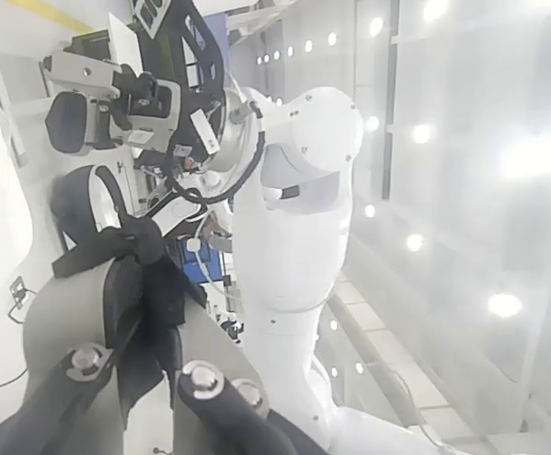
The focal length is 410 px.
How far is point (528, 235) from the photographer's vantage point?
5066mm

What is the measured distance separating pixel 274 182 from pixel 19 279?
62.36 inches

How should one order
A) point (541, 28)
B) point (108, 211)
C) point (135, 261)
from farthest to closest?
point (541, 28), point (108, 211), point (135, 261)

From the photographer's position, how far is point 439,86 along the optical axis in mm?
5767

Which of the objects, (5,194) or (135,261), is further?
(5,194)

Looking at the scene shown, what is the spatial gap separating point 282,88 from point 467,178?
3.141 meters

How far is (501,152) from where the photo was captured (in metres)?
5.196

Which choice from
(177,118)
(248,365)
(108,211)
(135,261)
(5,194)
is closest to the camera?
(248,365)

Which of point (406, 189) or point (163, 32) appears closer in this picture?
point (163, 32)

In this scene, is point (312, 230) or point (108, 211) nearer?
point (312, 230)

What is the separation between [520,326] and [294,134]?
18.115ft

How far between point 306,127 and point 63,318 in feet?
1.007

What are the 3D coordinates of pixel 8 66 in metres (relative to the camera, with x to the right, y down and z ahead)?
(-1.292, -0.788, 1.801)

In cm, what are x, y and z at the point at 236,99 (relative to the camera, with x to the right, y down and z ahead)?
(-3.8, -10.4, 35.9)

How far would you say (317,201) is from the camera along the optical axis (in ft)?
1.434

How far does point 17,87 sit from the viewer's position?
72.98 inches

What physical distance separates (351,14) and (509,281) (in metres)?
4.285

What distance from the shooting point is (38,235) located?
5.771ft

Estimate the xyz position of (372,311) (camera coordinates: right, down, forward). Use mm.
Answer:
(1348, 1365, 6980)

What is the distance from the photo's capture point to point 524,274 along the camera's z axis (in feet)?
16.814

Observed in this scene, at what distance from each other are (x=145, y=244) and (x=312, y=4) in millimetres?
7728

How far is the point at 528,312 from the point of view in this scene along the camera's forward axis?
5.130 m

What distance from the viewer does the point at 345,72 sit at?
23.487ft
